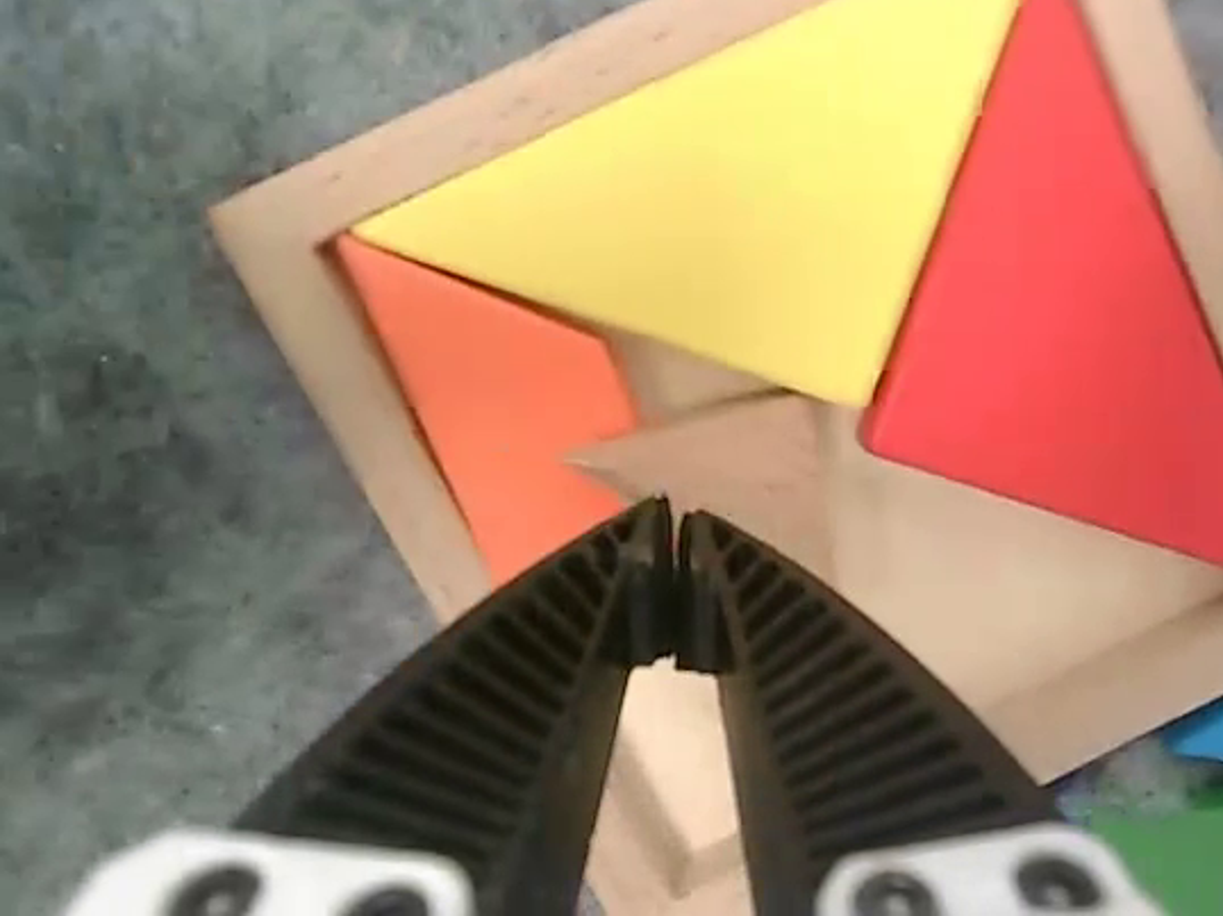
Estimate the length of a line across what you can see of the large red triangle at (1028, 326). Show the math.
Real span ≈ 4.3 cm
Endpoints: (880, 385), (1183, 266)
Apparent span = √((1183 - 880)² + (385 - 266)²) = 326 px
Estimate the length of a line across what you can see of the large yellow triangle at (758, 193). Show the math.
Real span ≈ 4.9 cm
Endpoints: (697, 65), (859, 403)
Apparent span = √((859 - 697)² + (403 - 65)²) = 375 px
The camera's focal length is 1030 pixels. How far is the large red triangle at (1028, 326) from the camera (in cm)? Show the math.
Depth = focal length × real span / apparent span = 1030 × 4.3 / 326 = 13.6 cm
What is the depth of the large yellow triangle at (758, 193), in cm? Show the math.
Depth = focal length × real span / apparent span = 1030 × 4.9 / 375 = 13.5 cm
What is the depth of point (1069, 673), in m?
0.15
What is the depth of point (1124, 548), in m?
0.15
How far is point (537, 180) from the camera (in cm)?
13.0
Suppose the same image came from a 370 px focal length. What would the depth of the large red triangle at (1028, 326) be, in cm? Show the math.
Depth = focal length × real span / apparent span = 370 × 4.3 / 326 = 4.9 cm
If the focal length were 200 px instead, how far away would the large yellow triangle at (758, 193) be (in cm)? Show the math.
Depth = focal length × real span / apparent span = 200 × 4.9 / 375 = 2.6 cm
